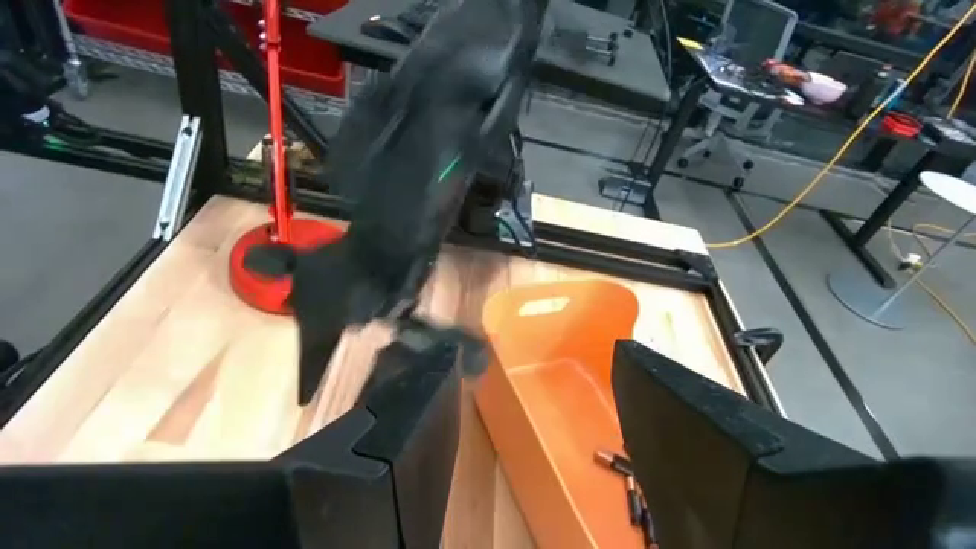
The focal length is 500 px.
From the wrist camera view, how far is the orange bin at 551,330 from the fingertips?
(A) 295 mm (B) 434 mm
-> B
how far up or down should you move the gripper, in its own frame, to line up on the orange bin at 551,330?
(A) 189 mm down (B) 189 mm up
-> A
